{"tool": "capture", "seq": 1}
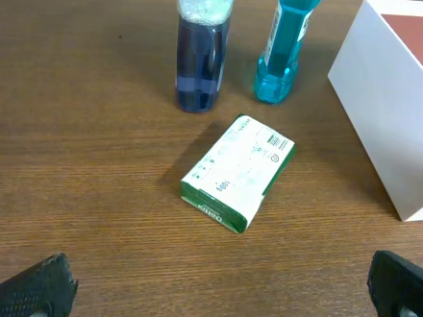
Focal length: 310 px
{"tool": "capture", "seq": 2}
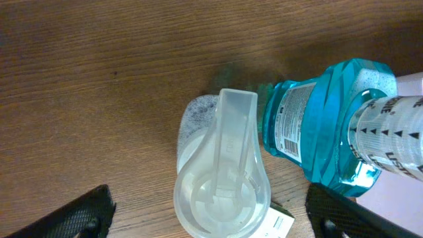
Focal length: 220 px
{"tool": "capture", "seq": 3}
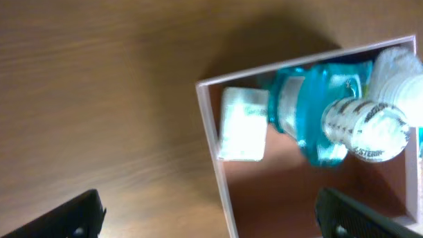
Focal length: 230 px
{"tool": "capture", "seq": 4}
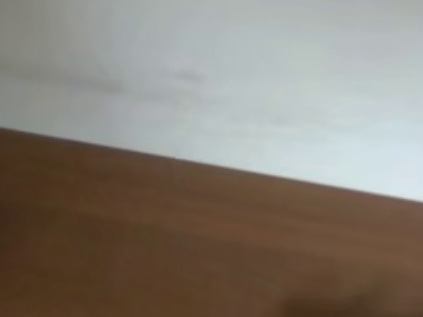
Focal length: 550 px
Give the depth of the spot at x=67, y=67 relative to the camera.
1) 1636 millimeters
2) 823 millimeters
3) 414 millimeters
2) 823 millimeters
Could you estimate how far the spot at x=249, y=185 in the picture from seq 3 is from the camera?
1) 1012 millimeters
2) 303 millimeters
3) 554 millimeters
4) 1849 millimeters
2) 303 millimeters
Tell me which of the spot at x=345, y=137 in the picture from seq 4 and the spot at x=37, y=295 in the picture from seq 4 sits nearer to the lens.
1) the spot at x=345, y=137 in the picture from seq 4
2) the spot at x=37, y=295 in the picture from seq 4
2) the spot at x=37, y=295 in the picture from seq 4
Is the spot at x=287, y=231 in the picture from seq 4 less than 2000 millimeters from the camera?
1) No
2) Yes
2) Yes
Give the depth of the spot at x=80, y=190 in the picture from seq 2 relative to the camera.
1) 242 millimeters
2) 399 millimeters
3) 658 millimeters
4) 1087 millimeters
1) 242 millimeters
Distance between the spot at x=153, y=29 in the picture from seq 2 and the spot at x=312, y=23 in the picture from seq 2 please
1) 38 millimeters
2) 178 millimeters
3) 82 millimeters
2) 178 millimeters
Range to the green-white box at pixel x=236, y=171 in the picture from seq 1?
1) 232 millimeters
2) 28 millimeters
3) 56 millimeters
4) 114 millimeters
1) 232 millimeters
